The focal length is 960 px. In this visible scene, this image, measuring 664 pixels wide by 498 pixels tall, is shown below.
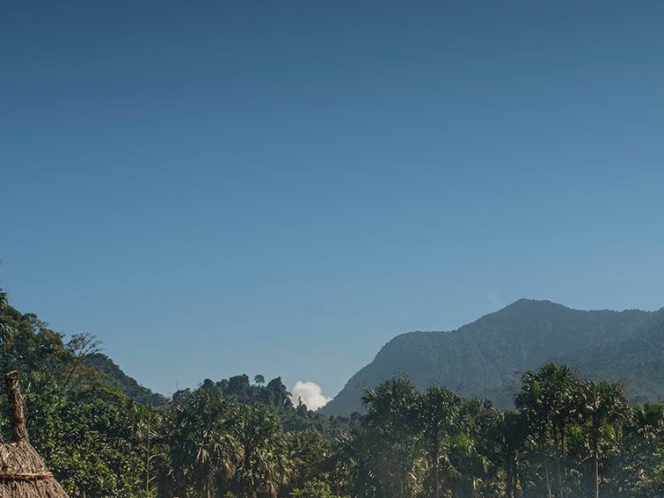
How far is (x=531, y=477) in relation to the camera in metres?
74.9

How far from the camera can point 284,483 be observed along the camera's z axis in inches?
2630

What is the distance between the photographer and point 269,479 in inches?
2551

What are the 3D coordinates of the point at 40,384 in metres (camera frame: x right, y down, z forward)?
(-15.50, 7.48, 55.13)

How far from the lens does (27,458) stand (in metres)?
14.0

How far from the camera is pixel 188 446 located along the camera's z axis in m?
63.5

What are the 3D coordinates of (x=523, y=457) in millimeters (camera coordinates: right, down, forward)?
(12344, 13405, 60135)

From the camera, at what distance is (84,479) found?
48358mm

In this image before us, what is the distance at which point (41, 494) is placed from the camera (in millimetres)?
13557

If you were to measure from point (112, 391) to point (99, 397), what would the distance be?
0.82 meters

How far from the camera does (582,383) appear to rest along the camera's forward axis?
178ft

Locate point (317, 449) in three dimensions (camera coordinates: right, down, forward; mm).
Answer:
(-988, 16489, 79202)

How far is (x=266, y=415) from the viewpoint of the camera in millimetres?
73869
